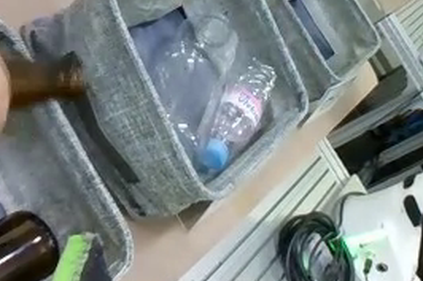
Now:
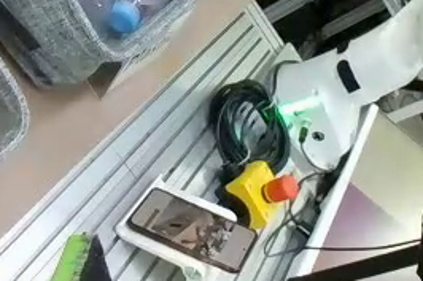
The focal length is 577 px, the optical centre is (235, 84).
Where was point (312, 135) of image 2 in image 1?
[376, 267]
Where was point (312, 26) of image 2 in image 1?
[370, 152]
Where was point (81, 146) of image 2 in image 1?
[169, 276]
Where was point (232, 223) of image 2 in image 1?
out of view
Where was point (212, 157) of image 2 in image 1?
out of view
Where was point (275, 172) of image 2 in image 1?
out of view
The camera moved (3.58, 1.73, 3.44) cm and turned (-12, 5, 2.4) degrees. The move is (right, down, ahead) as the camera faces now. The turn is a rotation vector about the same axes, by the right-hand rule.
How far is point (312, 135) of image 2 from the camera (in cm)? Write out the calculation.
Same point in image 1: (376, 267)
Lens distortion: too large to triangulate
Depth by eye ≈ 101.8 cm
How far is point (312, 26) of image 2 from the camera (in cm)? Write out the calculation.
Same point in image 1: (370, 152)
Lens distortion: small
With the camera's turn undone = (370, 152) rotated by (12, -5, -2.4) degrees = (318, 26)
Shift in x = 318 - 312 = 6 px, too small to triangulate
Depth by eye ≈ 271.6 cm
